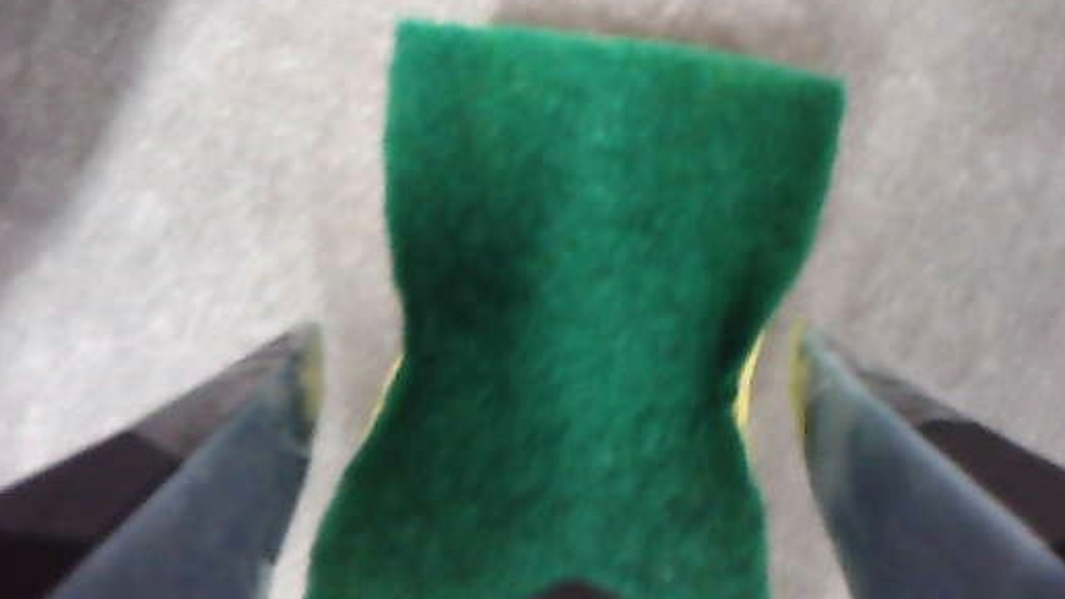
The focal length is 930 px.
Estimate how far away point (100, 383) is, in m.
0.167
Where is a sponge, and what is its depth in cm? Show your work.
Position in the image: (605, 201)
Edges: (537, 596), (611, 39)
Apparent size = sqrt((611 - 537)**2 + (596 - 39)**2) = 562 px
Actual size ~ 7.7 cm
Depth = focal length * actual size / apparent size = 930 * 7.7 / 562 = 12.7 cm
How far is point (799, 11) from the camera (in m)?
0.168
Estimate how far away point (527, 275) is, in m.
0.131
